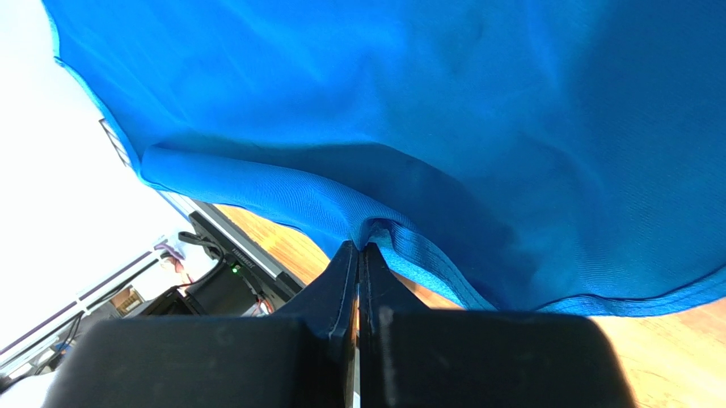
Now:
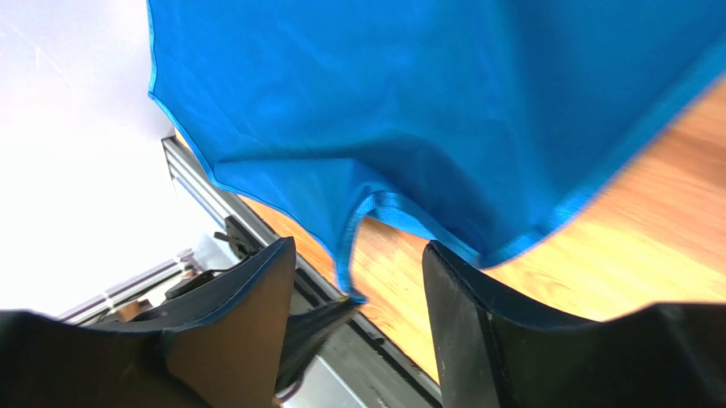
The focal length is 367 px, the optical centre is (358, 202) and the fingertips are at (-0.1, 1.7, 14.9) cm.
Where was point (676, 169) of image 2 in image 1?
out of view
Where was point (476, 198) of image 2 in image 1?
[503, 243]
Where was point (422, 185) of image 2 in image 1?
[418, 213]
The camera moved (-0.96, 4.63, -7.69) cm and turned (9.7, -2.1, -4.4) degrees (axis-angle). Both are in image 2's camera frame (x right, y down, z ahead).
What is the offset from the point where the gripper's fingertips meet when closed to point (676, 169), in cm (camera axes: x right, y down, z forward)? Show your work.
Match in image 1: out of view, so can't triangulate
Depth by eye: about 14.1 cm
Right of the camera: about 12.4 cm
Down from the camera: about -1.3 cm
From the fingertips = (right, down, depth) - fingertips = (12.4, -1.3, 14.1) - (-0.1, 1.7, 14.9) = (12.5, -3.0, -0.8) cm
Is that point where the fingertips would close? no
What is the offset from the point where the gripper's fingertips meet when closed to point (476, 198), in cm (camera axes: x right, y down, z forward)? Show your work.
Match in image 1: (503, 243)
Lens distortion: small
Without the rotation = (503, 243) rotated by (-9.7, 2.1, 4.4) degrees = (518, 321)
Disparity in y = 321 - 198 = 123 px
Pixels from centre = 321 - 202 = 119 px
Depth = (focal length * move down - pixels from centre * move ahead) / disparity = (367 * 4.63 - 119 * (-7.69)) / 123 = (1699.21 - (-915.11)) / 123 = 2614.32 / 123 = 21.3 cm
Right of the camera = (x - centre x) * depth / focal length = (476 - 358) * 21.3 / 367 = 6.8 cm
Down from the camera = (y - centre y) * depth / focal length = (198 - 202) * 21.3 / 367 = -0.2 cm
From the fingertips = (right, down, depth) - fingertips = (6.8, -0.2, 21.3) - (-0.1, 1.7, 14.9) = (6.9, -1.9, 6.4) cm
Is that point where the fingertips would close? no
